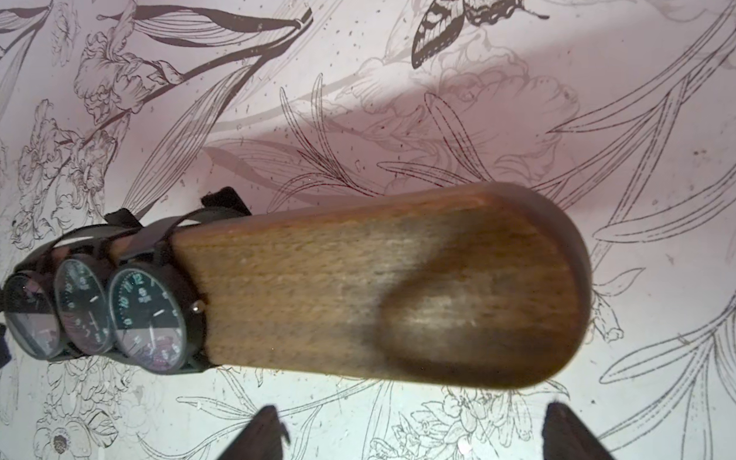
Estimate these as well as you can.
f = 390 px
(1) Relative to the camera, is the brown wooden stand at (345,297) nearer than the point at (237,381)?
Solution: yes
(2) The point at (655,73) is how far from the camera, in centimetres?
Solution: 13.9 centimetres
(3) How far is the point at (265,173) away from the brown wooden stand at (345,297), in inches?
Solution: 6.2 inches
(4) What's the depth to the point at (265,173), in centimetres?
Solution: 25.4 centimetres
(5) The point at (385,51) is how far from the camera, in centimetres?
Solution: 20.6 centimetres
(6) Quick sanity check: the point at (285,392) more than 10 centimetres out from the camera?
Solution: yes
